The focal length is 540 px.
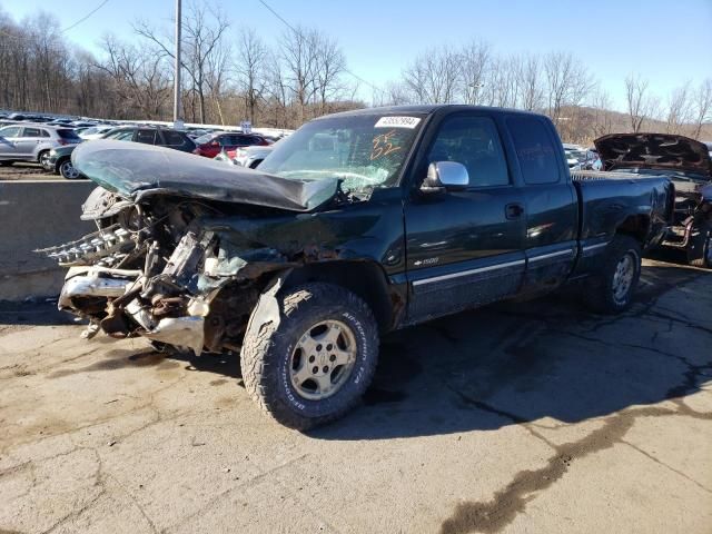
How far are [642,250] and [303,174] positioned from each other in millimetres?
4031

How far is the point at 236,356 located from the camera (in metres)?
4.34

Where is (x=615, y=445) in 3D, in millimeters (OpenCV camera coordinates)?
(1522, 1046, 3156)

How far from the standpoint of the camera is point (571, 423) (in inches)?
134

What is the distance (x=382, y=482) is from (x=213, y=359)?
1.97m

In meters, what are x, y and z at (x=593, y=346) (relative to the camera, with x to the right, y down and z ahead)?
(2.08, 0.70, 4.73)

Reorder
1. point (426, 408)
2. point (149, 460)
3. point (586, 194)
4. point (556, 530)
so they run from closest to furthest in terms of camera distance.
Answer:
point (556, 530), point (149, 460), point (426, 408), point (586, 194)

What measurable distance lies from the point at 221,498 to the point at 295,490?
0.35 meters

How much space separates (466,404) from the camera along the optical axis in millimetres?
3613

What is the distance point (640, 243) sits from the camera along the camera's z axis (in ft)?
19.1

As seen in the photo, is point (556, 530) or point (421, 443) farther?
point (421, 443)

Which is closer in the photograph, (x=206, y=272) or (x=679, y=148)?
(x=206, y=272)

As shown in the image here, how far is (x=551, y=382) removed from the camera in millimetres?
3975

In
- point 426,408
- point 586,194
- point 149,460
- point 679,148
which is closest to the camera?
point 149,460

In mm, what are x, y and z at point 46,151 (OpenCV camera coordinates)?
(-11271, -4189, 19594)

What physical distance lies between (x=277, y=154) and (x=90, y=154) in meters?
1.50

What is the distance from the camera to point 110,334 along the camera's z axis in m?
3.42

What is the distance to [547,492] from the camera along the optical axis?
2705 millimetres

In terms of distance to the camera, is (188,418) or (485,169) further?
(485,169)

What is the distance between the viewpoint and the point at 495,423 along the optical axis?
3371mm

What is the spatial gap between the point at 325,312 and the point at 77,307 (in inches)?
65.6

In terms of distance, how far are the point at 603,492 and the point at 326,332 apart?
1.70 meters

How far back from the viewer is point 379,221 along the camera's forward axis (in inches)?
132
